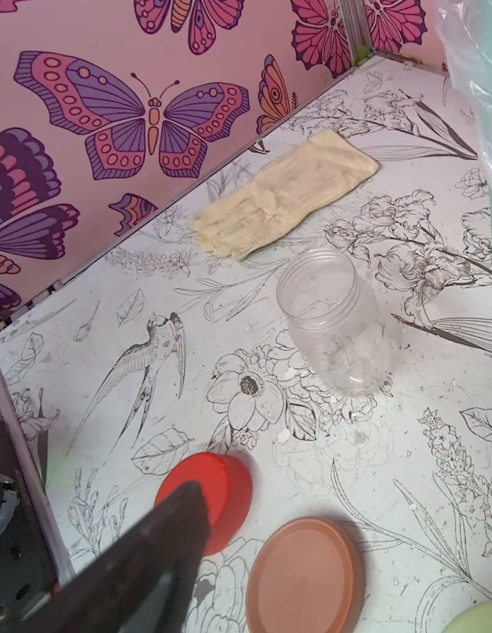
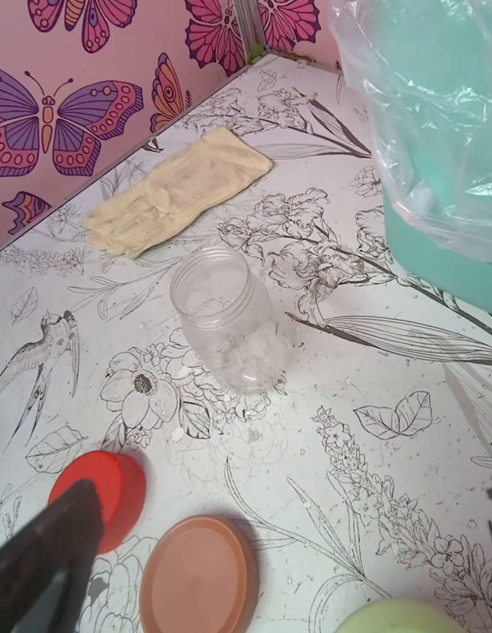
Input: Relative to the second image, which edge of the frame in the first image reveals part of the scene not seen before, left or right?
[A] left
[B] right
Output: A
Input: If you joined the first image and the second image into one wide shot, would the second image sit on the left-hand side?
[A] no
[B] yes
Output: A
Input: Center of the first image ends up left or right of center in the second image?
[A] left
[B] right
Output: A
